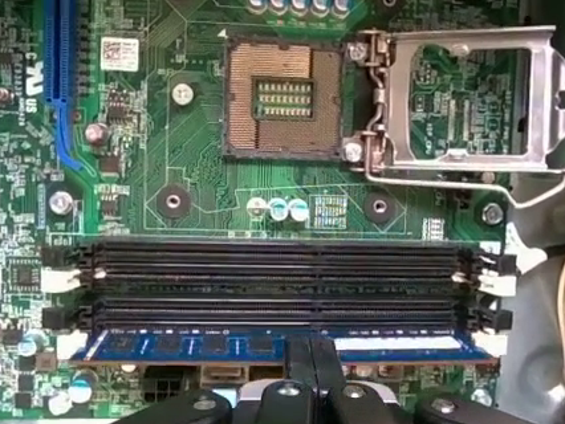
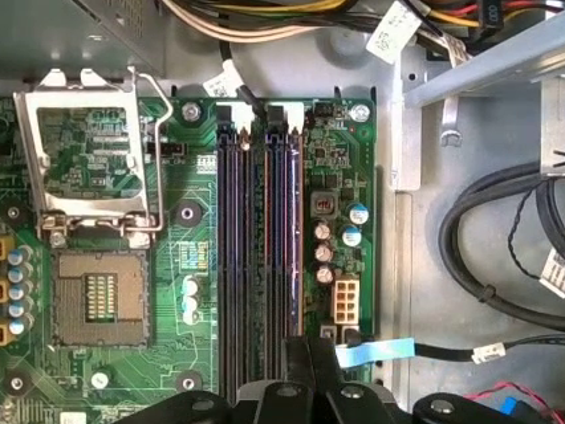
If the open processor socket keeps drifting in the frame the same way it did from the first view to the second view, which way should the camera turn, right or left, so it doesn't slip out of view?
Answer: Left.
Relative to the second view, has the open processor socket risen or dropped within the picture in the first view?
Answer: Risen.
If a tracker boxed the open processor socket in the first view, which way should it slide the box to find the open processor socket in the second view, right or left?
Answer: Left.
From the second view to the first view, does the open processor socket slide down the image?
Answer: No.
